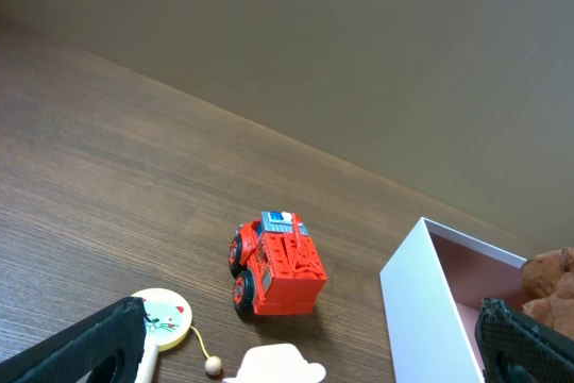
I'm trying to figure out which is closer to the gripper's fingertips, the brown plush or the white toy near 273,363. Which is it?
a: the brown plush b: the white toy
b
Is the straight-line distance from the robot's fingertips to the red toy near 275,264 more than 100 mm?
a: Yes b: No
a
